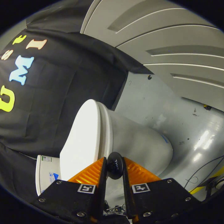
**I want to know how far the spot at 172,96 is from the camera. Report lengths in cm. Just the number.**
46.6

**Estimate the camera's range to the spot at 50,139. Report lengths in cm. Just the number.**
98.4

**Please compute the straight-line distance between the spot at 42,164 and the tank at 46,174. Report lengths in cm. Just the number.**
6.8

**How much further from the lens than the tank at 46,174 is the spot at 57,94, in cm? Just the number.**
59.2

